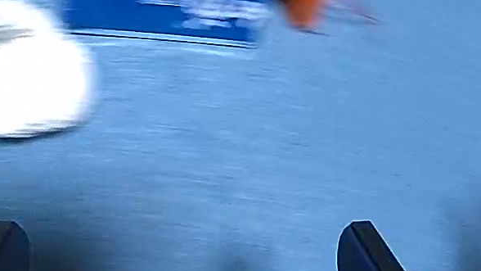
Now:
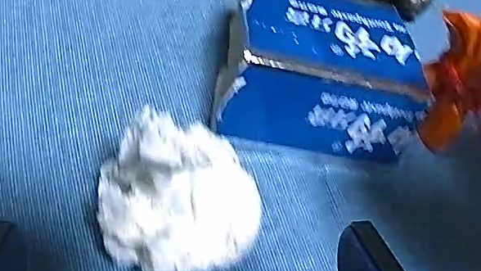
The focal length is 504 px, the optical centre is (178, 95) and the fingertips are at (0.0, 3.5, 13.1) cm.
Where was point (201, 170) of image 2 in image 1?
[20, 39]
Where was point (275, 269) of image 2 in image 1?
[119, 135]
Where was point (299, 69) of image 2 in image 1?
out of view
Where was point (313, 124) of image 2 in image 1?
[151, 4]
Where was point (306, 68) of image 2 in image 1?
out of view
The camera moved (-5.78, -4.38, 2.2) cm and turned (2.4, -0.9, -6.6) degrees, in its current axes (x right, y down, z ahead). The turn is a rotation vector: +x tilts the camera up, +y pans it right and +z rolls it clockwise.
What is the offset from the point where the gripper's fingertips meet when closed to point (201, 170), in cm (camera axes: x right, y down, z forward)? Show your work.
In image 1: (20, 39)
Lens distortion: small
Without the rotation = (20, 39) rotated by (-2.4, 0.9, 6.6) degrees = (36, 43)
Disparity in x = 36 - 201 = -165 px
Pixels from centre = 36 - 178 = -142 px
Depth = (focal length * move right - pixels from centre * move ahead) / disparity = (504 * (-5.78) - (-142) * 2.2) / (-165) = (-2913.12 - (-312.4)) / (-165) = -2600.72 / (-165) = 15.8 cm
Right of the camera = (x - centre x) * depth / focal length = (201 - 178) * 15.8 / 504 = 0.7 cm
Down from the camera = (y - centre y) * depth / focal length = (170 - 95) * 15.8 / 504 = 2.4 cm
Offset = (right, down, depth) - fingertips = (0.7, 2.4, 15.8) - (0.0, 3.5, 13.1) = (0.7, -1.1, 2.7) cm
Is that point where the fingertips would close? no
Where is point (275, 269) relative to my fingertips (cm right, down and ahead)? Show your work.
In image 1: (119, 135)
Lens distortion: large, but it mostly cancels out here
Without the rotation = (119, 135) rotated by (-2.4, 0.9, 6.6) degrees = (121, 150)
Disparity in x = 121 - 275 = -154 px
Pixels from centre = 121 - 178 = -57 px
Depth = (focal length * move right - pixels from centre * move ahead) / disparity = (504 * (-5.78) - (-57) * 2.2) / (-154) = (-2913.12 - (-125.4)) / (-154) = -2787.72 / (-154) = 18.1 cm
Right of the camera ≈ 3.7 cm
Down from the camera ≈ 6.6 cm
Offset = (right, down, depth) - fingertips = (3.7, 6.6, 18.1) - (0.0, 3.5, 13.1) = (3.7, 3.1, 5.0) cm
Is that point where the fingertips would close? no
